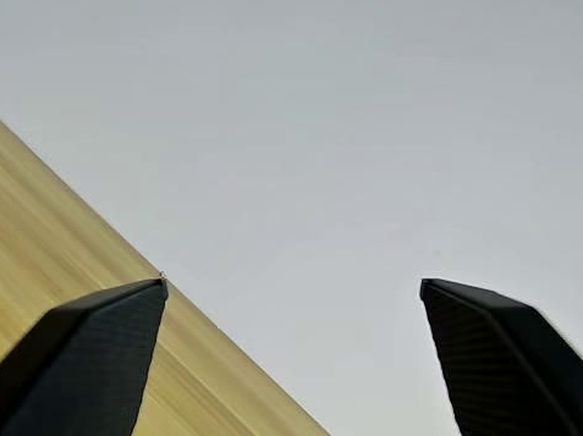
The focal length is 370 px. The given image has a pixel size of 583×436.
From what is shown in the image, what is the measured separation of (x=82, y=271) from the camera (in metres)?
0.577

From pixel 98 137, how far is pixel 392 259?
695mm

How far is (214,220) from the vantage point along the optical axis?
80.6cm

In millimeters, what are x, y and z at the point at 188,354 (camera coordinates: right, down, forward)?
(-168, 224, 589)

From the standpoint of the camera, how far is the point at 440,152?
764mm

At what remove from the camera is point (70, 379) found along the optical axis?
6.1cm

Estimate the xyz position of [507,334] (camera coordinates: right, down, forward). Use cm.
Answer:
(3.8, 2.0, 6.3)

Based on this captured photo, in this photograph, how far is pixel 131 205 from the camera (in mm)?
829

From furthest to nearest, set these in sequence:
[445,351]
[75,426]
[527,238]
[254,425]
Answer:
[527,238], [254,425], [445,351], [75,426]

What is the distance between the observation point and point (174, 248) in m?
0.810

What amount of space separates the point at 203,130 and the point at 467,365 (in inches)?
31.93

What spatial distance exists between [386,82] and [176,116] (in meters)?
0.450

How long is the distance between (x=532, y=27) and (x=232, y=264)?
0.768 m

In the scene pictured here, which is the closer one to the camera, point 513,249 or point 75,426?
point 75,426

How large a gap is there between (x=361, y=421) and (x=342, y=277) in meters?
0.302

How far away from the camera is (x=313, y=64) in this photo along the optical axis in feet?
2.651

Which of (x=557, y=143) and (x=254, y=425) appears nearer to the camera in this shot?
(x=254, y=425)

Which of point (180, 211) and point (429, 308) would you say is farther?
point (180, 211)

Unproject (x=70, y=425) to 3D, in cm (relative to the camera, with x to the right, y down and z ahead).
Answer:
(-3.8, 3.5, 6.0)

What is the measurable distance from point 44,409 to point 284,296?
2.408ft

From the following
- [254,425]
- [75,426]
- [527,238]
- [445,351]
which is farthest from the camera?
[527,238]

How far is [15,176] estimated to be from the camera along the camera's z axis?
0.692 metres

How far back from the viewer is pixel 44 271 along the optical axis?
0.503m
